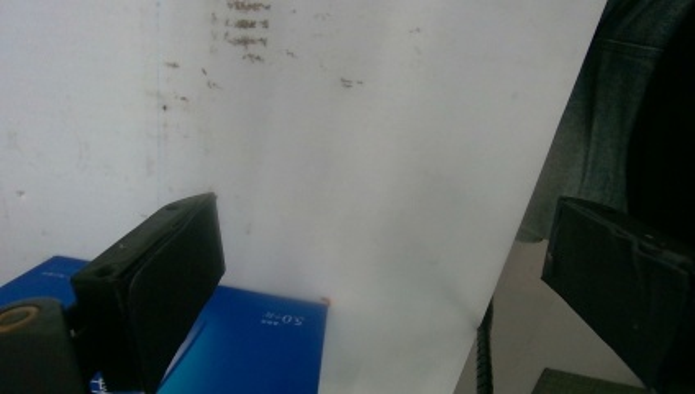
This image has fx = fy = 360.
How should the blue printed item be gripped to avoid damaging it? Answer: Gently, by its opposite edges
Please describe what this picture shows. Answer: Two black gripper fingers are positioned over a smudged white surface with a blue printed item at the lower left, while dark fabric and a black cord are visible on the right.
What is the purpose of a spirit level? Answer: A spirit level is used to check whether a surface is horizontal or vertical.
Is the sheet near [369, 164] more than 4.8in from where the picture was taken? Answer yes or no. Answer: yes
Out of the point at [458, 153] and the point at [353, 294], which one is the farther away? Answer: point at [353, 294]
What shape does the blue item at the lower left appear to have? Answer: Rectangular, with straight edges
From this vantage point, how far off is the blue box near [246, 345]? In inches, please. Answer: 10.1
